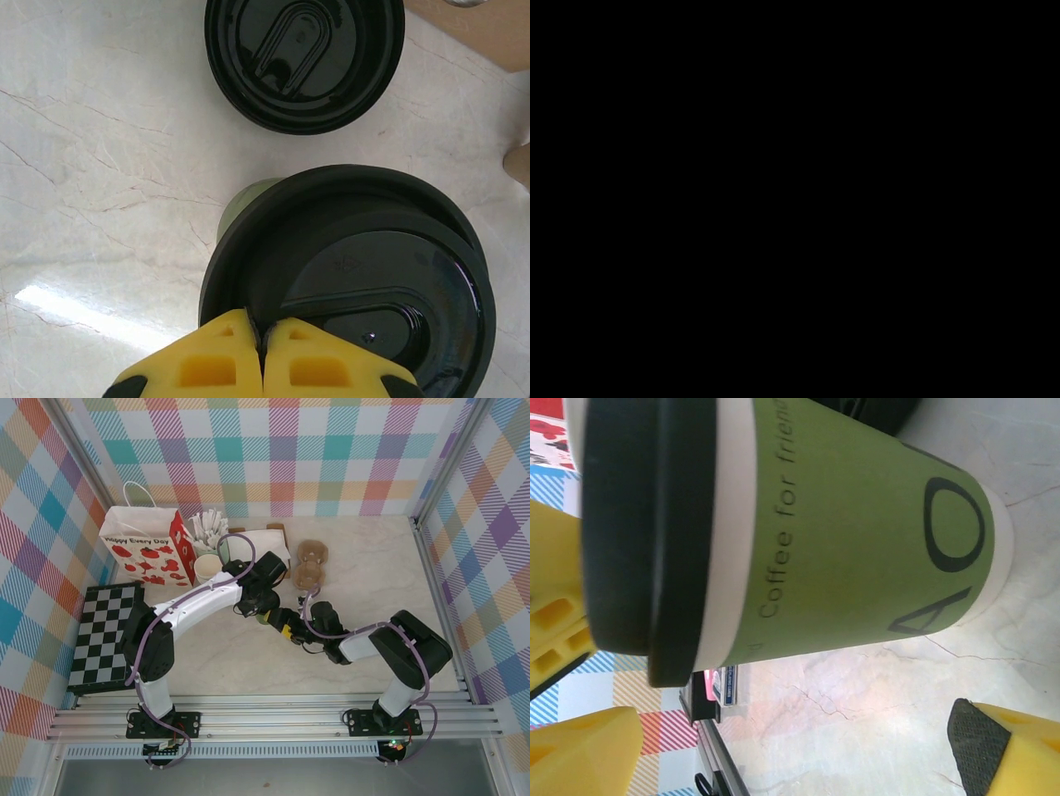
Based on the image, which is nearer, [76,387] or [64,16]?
[64,16]

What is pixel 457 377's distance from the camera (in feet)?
0.337

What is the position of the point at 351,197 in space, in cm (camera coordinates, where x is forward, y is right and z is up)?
(9.4, 2.2, 0.0)

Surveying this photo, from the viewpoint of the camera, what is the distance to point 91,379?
0.201 metres

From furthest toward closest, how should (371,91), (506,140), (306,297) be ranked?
(506,140)
(371,91)
(306,297)

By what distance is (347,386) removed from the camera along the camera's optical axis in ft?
0.207

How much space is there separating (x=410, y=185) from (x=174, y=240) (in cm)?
13.6

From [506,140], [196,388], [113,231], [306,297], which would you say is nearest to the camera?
[196,388]

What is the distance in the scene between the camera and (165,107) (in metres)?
0.187

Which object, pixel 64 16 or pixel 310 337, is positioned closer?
pixel 310 337

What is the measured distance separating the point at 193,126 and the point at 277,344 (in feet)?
0.464

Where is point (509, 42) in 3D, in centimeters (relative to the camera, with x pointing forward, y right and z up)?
(19.5, 13.2, 8.4)

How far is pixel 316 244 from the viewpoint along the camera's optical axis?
0.083m

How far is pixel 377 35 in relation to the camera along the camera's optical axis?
6.66 inches

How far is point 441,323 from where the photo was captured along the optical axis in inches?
3.78

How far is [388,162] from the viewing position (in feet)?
0.712

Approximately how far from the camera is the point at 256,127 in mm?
198

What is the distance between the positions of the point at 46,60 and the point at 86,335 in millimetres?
144

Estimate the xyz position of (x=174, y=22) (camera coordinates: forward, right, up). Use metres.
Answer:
(0.182, -0.045, 0.089)

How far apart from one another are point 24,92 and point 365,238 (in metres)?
0.176

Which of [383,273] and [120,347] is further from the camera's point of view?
[120,347]

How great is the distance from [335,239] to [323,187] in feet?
0.057

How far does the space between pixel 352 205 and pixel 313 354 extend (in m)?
0.036
